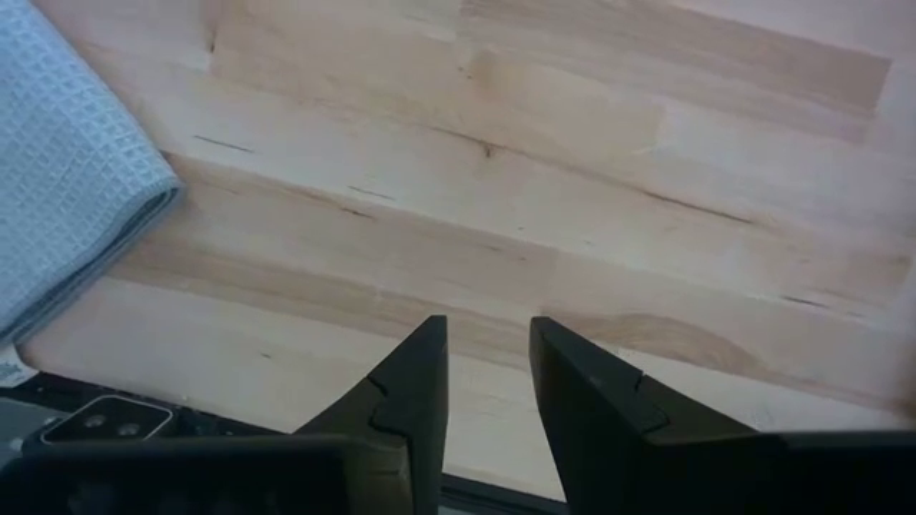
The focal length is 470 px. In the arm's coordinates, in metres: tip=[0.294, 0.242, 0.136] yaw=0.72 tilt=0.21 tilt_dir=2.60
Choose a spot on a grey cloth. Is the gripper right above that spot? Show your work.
Grey cloth: pixel (90, 185)
Going straight down, the gripper lands at: (493, 248)
Error right in the picture: about -0.202 m
Error up in the picture: about 0.032 m
Picture right, in the arm's axes = (cos(yaw), sin(yaw)) = (cos(0.72), sin(0.72)) = (0.752, 0.659)
Picture up, in the arm's axes = (-sin(yaw), cos(yaw)) = (-0.659, 0.752)
Move = error right * picture right + error up * picture up = -0.202 * (0.752, 0.659) + 0.032 * (-0.659, 0.752) = (-0.173, -0.109) m
Goal = tip + move = (0.294, 0.242) + (-0.173, -0.109) = (0.121, 0.133) m
Distance to move = sqrt((-0.173)^2 + (-0.109)^2) = 0.204 m
Lined up (within 0.02 m)? 0.204 >= 0.02, so no
